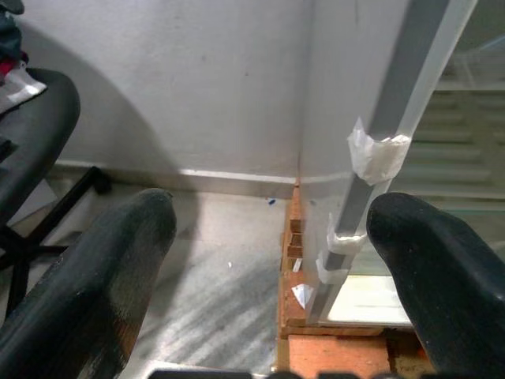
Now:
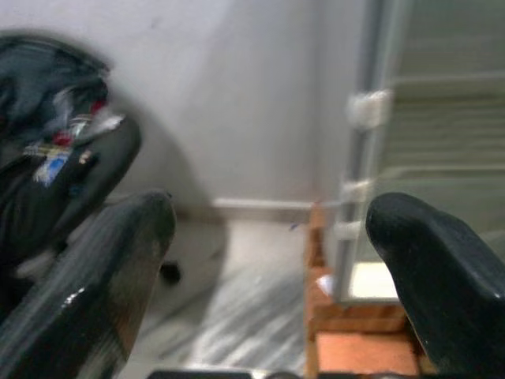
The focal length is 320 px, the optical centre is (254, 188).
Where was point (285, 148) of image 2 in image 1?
[265, 117]
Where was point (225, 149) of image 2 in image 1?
[192, 115]
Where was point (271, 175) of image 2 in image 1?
[247, 147]
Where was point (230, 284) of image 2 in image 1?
[198, 269]
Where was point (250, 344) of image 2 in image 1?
[217, 340]
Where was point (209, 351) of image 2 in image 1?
[173, 348]
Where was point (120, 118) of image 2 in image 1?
[45, 79]
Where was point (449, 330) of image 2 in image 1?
on the gripper
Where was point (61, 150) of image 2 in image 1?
out of view
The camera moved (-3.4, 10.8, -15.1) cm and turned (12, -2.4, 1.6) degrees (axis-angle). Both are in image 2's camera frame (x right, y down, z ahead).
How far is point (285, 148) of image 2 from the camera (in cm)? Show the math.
In image 1: (265, 117)
Lens distortion: small
With the camera's turn undone = (265, 117) rotated by (-12, 2.4, -1.6) degrees = (277, 185)
Parallax in y = 185 − 148 = 37 px
Pixels from centre = 185 − 188 = -3 px
Depth = (focal length × move down − pixels from centre × move ahead) ÷ parallax = (320 × 10.8 − (-3) × (-15.1)) ÷ 37 = (3456 − 45.3) ÷ 37 = 3410.7 ÷ 37 = 92.2 cm
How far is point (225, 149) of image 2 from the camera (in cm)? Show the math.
In image 1: (192, 115)
Lens distortion: small
With the camera's turn undone = (192, 115) rotated by (-12, 2.4, -1.6) degrees = (206, 185)
Parallax in y = 185 − 149 = 36 px
Pixels from centre = 185 − 188 = -3 px
Depth = (focal length × move down − pixels from centre × move ahead) ÷ parallax = (320 × 10.8 − (-3) × (-15.1)) ÷ 36 = (3456 − 45.3) ÷ 36 = 3410.7 ÷ 36 = 94.7 cm
